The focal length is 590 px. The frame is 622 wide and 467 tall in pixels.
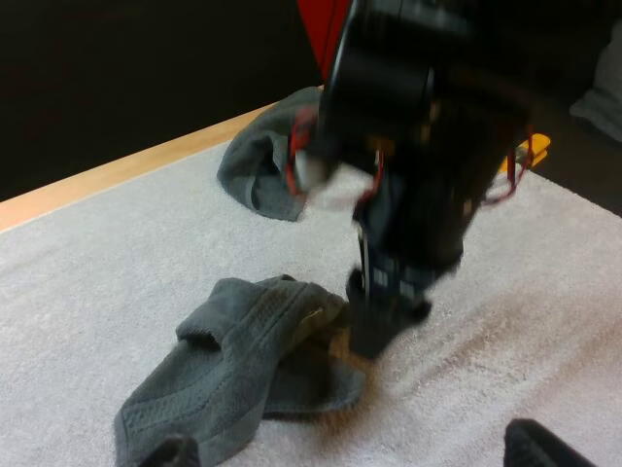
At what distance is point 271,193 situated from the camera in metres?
0.64

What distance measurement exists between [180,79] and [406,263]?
93.4cm

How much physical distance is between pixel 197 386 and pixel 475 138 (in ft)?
0.86

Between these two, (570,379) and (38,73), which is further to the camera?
(38,73)

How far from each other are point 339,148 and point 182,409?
0.22 meters

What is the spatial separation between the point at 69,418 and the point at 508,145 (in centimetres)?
32.8

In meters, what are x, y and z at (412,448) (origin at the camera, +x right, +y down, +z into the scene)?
(0.070, 0.161, 0.469)

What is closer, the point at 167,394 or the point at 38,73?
the point at 167,394

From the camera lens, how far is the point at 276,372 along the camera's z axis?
1.557ft

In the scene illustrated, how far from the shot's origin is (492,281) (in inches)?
23.95

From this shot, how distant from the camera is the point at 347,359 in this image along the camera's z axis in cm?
52.2

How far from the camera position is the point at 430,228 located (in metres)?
0.33

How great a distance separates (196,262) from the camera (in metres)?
0.51

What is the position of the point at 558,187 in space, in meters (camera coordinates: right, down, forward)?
(0.288, -0.070, 0.733)

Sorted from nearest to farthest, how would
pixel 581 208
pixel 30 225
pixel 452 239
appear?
1. pixel 452 239
2. pixel 30 225
3. pixel 581 208

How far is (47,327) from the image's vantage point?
1.459 feet

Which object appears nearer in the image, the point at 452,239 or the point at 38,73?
the point at 452,239

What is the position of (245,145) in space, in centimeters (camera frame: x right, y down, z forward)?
(-8.8, -11.0, 66.1)

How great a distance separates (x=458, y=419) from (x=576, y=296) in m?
0.20

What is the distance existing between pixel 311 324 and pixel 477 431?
6.30 inches

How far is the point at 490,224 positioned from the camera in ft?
2.21

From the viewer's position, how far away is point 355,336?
395mm

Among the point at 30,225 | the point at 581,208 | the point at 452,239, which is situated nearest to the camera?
the point at 452,239
